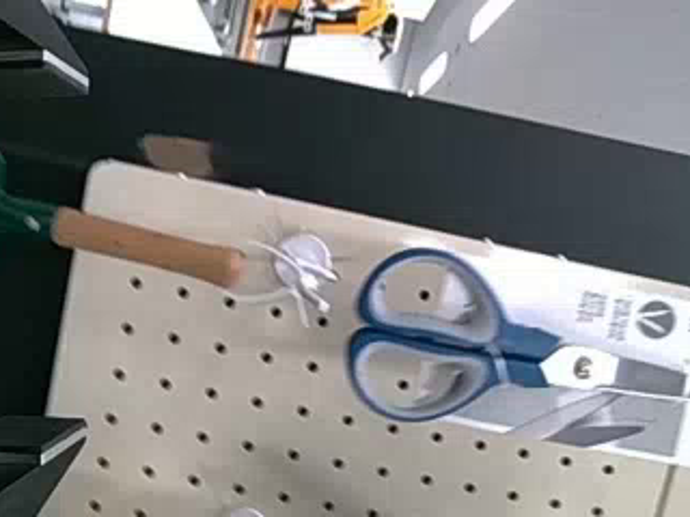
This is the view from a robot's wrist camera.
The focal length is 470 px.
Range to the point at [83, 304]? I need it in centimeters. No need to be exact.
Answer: 24 centimeters from the camera.
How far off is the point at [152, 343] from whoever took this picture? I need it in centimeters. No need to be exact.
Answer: Maybe 24 centimeters.
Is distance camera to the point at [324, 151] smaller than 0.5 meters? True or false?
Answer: True.
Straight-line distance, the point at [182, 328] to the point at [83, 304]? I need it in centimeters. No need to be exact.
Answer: Around 6 centimeters, point to point.
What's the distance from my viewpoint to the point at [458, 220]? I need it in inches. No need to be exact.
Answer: That's 10 inches.
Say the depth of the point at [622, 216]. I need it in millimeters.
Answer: Somewhere near 259 millimeters.
